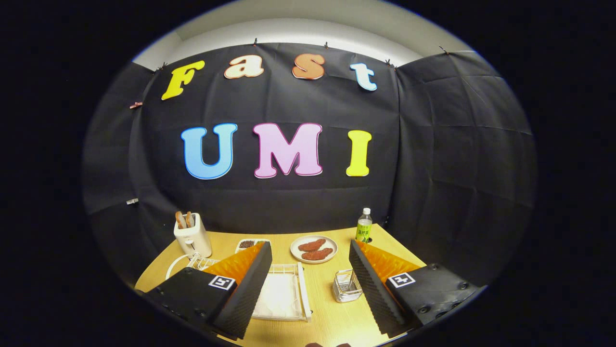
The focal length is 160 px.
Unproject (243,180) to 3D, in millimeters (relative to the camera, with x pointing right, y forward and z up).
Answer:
(-337, 735, -6)

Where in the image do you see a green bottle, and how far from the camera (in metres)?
[364, 225], 0.581 metres

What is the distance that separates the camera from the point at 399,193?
3.141 ft

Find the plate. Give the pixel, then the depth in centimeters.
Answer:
(314,249), 61.0 centimeters

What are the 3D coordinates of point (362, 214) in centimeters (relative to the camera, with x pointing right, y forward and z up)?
(32.3, 94.8, -25.1)

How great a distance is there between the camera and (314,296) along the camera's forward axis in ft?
1.15

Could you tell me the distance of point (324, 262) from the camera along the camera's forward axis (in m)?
0.53

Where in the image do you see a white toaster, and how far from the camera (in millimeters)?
[192,235], 425 millimeters

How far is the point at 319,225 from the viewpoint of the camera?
0.89 m

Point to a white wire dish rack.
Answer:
(281,296)

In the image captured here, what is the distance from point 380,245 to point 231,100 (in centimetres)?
108.5

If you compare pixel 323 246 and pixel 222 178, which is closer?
pixel 323 246

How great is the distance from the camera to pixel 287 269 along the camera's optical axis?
1.575ft

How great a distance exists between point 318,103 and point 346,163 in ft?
1.34

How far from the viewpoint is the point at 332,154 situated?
0.83 meters

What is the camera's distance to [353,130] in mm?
829

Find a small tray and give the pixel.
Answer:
(250,244)

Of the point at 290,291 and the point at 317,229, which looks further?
the point at 317,229

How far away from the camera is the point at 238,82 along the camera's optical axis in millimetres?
606

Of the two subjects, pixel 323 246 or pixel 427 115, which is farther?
pixel 427 115

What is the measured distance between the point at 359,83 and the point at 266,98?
1.875ft

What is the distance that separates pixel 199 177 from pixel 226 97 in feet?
1.61

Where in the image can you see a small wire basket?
(347, 285)
